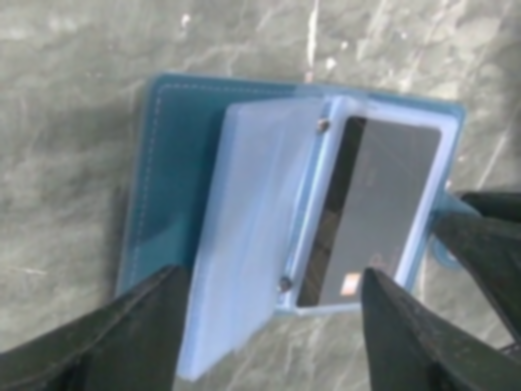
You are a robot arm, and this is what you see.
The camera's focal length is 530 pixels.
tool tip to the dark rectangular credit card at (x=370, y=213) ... 88 millimetres
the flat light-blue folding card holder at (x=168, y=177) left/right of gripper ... left
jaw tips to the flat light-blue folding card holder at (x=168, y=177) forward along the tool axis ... 31 millimetres
